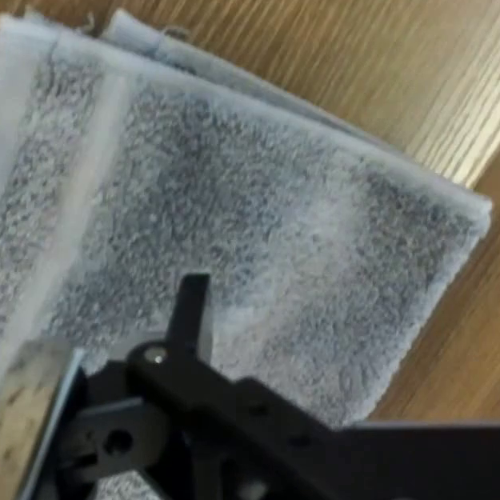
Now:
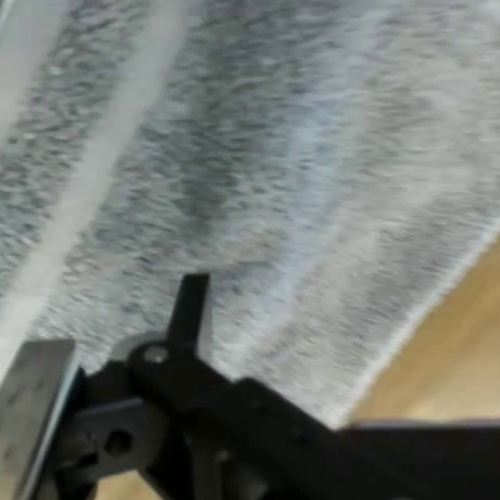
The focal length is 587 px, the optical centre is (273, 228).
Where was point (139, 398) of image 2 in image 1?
on the gripper
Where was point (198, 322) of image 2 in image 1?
on the gripper
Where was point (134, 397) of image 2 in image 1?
on the gripper
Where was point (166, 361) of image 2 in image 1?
on the gripper
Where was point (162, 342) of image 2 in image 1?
on the gripper
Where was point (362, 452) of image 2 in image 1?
on the gripper
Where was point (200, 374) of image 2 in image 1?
on the gripper
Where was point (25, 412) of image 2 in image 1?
on the gripper
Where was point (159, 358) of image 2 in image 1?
on the gripper
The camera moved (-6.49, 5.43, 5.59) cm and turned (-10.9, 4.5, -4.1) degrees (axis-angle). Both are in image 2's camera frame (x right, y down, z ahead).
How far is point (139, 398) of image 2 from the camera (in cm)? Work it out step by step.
Match in image 1: it moves with the camera, so can't triangulate
Depth ~ 11.0 cm
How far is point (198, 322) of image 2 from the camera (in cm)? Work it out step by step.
Match in image 1: it moves with the camera, so can't triangulate
Depth ~ 12.9 cm
